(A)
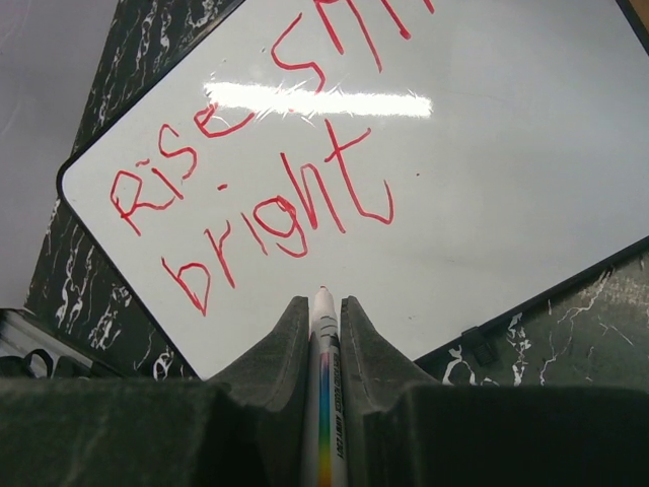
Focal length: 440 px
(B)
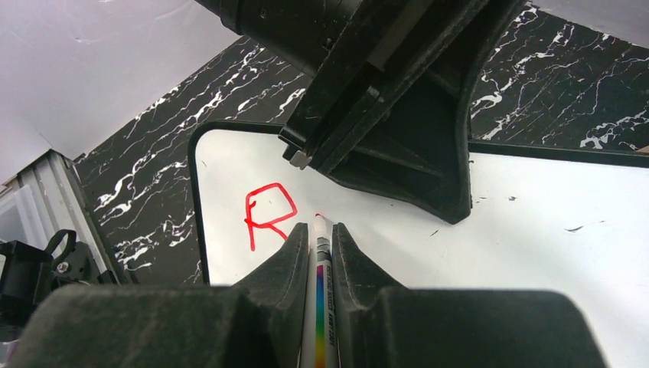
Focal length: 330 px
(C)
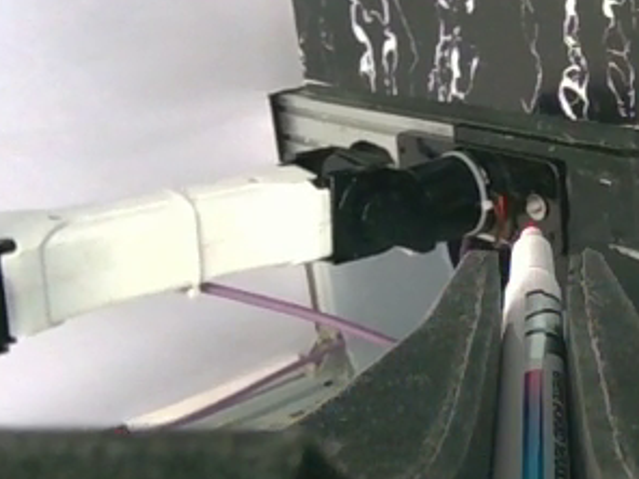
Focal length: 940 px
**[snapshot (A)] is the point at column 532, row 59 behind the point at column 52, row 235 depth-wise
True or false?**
false

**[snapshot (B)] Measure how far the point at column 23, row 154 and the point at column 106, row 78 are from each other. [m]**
It comes to 0.189 meters.

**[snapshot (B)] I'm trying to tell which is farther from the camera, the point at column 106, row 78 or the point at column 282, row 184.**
The point at column 106, row 78, by depth.

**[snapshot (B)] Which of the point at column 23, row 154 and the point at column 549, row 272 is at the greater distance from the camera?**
It would be the point at column 23, row 154.

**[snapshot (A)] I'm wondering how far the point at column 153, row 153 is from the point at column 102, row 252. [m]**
My estimate is 0.102 meters.

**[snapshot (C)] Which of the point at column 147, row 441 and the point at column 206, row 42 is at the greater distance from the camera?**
The point at column 206, row 42 is deeper.

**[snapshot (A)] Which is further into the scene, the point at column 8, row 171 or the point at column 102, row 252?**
The point at column 8, row 171 is the more distant one.

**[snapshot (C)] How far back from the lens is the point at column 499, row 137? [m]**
The camera is 0.674 meters from the point at column 499, row 137.

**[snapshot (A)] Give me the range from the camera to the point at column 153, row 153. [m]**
Approximately 0.350 meters.

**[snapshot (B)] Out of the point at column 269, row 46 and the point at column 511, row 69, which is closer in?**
That would be the point at column 269, row 46.

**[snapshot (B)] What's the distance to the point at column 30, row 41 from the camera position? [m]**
The camera is 0.475 meters from the point at column 30, row 41.

